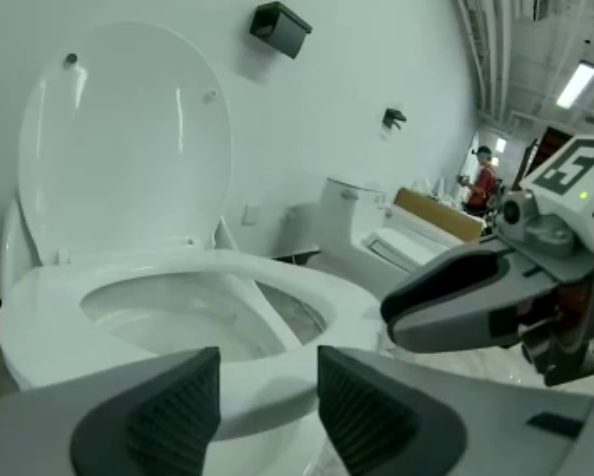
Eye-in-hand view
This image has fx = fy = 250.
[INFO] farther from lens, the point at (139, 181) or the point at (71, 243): the point at (139, 181)
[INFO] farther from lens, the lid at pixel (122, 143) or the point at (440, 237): the point at (440, 237)
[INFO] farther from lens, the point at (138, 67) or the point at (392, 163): the point at (392, 163)
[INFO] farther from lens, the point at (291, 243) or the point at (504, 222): the point at (291, 243)
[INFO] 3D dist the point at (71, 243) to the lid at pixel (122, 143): 19 centimetres
